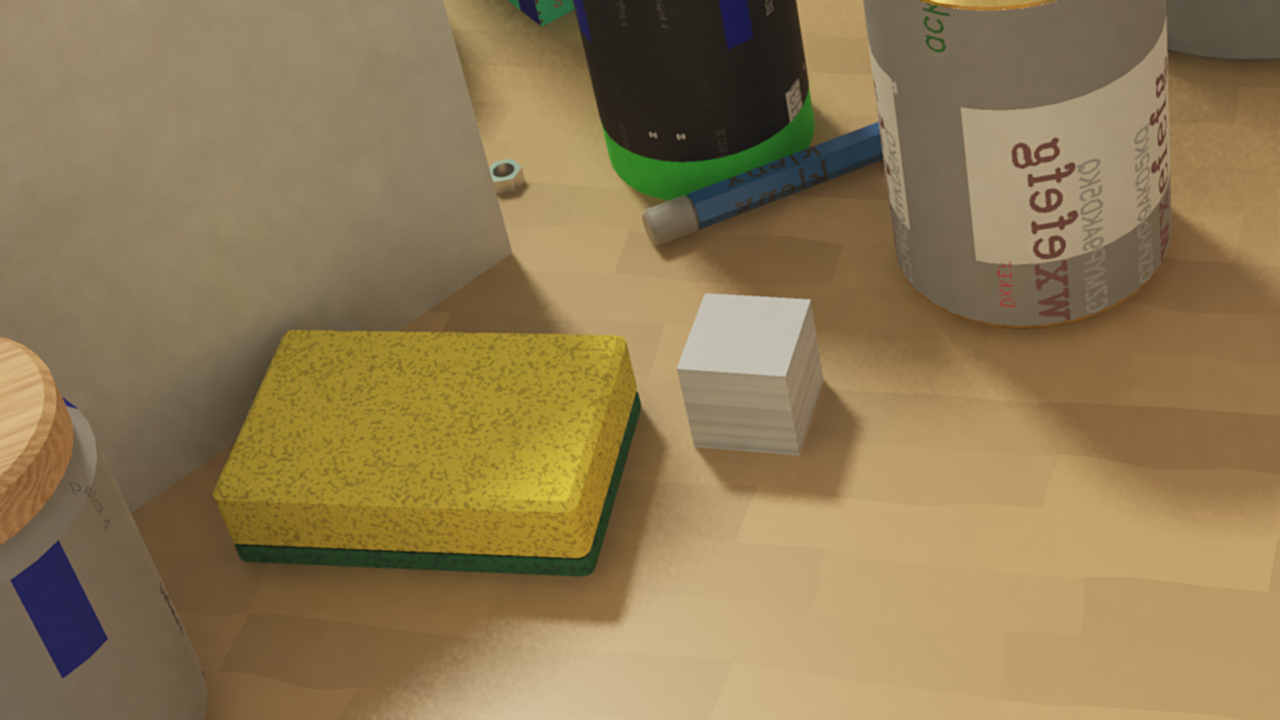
the surface at (626, 671) distance from viewpoint:
56.1 cm
nearest to cam (the nut seen at (506, 176)|the surface at (1122, 495)):
the surface at (1122, 495)
distance from camera to the sponge seen at (433, 452):
58.8 cm
camera depth of the block seen at (751, 373):
58.7 cm
dist the nut seen at (506, 176) to the block seen at (751, 373):
15.1 cm
the surface at (1029, 230) camera depth:
59.4 cm
the surface at (891, 416) depth (from camera):
60.7 cm
the surface at (466, 522) depth from viewpoint:
57.8 cm
